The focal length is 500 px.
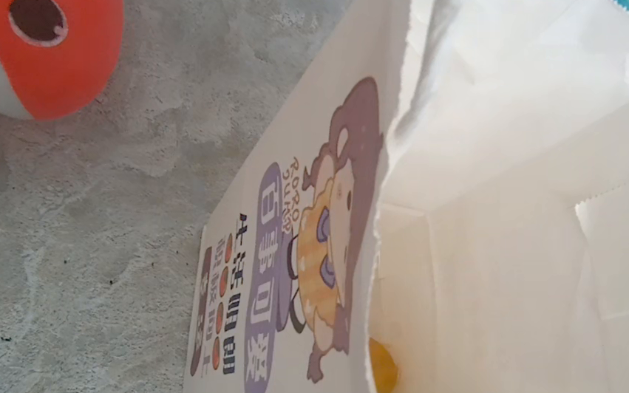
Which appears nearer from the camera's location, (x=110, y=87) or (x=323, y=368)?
(x=323, y=368)

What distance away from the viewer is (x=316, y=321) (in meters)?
0.121

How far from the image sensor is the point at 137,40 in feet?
1.236

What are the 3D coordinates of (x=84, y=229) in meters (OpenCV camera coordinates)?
(-0.137, 0.020, 0.326)

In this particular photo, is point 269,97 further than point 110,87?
Yes

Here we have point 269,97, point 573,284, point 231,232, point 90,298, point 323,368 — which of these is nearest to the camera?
point 323,368

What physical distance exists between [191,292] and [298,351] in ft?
0.727

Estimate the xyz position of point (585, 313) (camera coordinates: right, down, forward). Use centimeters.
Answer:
(11.6, 4.7, 19.4)

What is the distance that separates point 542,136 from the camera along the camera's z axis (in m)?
0.213

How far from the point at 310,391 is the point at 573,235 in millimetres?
149

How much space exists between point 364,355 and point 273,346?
63mm

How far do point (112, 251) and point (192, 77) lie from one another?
0.431ft

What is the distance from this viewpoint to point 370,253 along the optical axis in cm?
9.8

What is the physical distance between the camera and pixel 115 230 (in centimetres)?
33.3

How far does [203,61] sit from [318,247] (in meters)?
0.297

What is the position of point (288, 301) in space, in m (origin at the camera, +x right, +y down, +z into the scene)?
(-0.007, 0.029, 0.145)

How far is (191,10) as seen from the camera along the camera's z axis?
1.317 feet

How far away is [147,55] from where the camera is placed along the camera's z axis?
14.83 inches

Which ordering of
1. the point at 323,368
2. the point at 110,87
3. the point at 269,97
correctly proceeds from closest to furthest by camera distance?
the point at 323,368 → the point at 110,87 → the point at 269,97

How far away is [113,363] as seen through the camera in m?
0.309

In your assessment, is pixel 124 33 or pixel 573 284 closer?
pixel 573 284

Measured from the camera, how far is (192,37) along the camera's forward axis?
39.5 centimetres

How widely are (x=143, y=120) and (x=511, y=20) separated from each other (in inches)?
10.84
